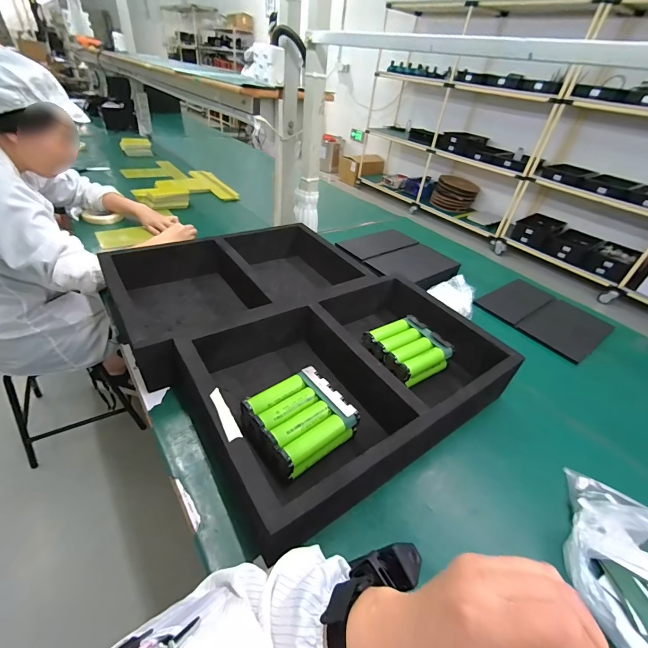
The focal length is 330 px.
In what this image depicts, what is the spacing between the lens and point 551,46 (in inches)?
17.46

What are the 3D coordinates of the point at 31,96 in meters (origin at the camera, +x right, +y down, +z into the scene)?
(-0.690, -0.538, 0.773)

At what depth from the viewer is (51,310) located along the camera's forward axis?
1007 mm

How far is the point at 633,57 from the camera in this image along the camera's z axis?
0.393 meters

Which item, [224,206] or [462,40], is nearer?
[462,40]

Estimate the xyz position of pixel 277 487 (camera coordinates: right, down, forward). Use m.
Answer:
(-0.071, 0.247, 0.497)

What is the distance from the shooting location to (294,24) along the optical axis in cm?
83.3

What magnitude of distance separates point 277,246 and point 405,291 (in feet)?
1.407

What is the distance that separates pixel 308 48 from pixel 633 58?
0.680m

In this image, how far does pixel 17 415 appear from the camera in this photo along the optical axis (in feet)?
3.723

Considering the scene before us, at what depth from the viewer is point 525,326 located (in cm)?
94.1

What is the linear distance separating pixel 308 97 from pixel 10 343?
3.464ft

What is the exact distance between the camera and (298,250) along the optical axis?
3.398 feet

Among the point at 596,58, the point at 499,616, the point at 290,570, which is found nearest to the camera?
the point at 499,616

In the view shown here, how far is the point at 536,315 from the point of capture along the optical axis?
94.3 cm

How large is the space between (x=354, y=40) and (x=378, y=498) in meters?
0.886

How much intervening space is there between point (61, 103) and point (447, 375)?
3.746ft

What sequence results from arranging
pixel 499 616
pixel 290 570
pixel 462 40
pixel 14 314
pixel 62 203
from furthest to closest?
pixel 62 203
pixel 14 314
pixel 462 40
pixel 290 570
pixel 499 616

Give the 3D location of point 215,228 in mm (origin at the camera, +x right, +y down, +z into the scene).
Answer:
(-432, -380, 1306)

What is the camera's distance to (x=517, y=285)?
41.97 inches

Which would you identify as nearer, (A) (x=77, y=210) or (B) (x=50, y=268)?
(B) (x=50, y=268)

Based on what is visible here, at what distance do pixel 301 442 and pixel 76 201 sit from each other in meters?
1.218

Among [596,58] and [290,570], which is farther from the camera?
[596,58]
